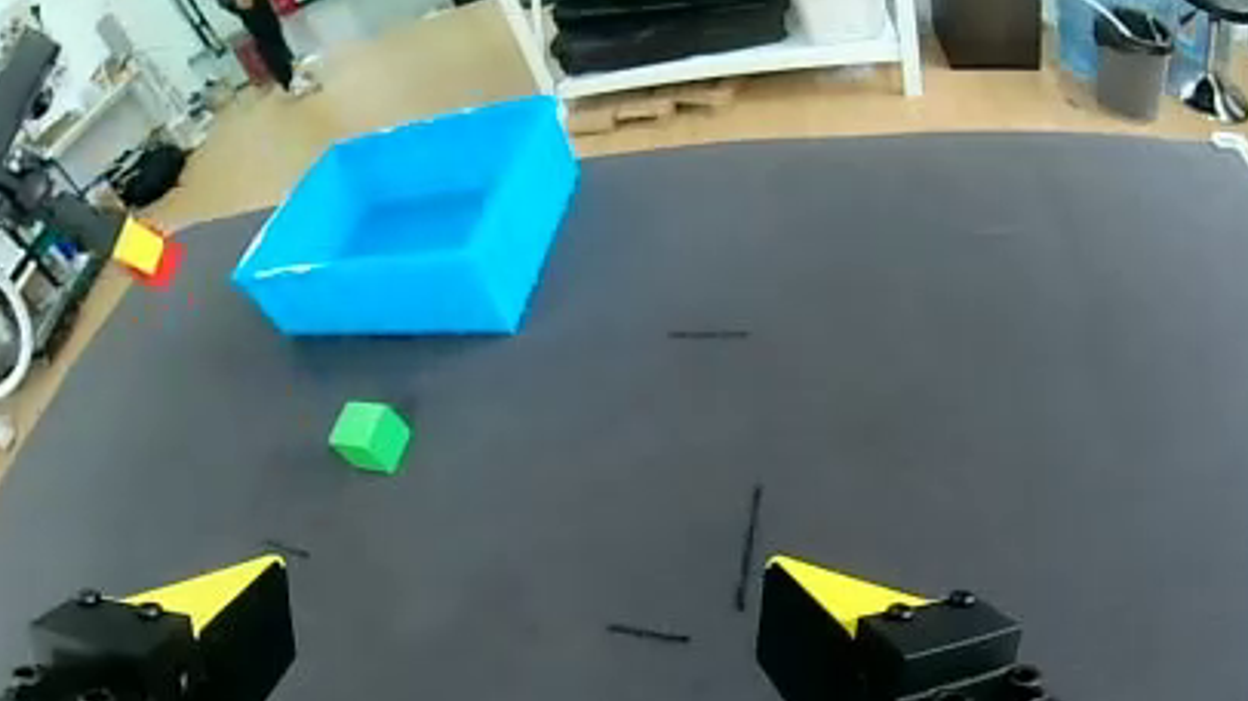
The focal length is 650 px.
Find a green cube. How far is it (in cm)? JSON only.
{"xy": [370, 435], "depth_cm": 35.0}
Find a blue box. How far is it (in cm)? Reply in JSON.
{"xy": [413, 222], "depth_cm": 53.2}
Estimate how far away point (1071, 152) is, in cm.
32.0
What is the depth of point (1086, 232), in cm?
28.1
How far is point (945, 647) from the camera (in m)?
0.063
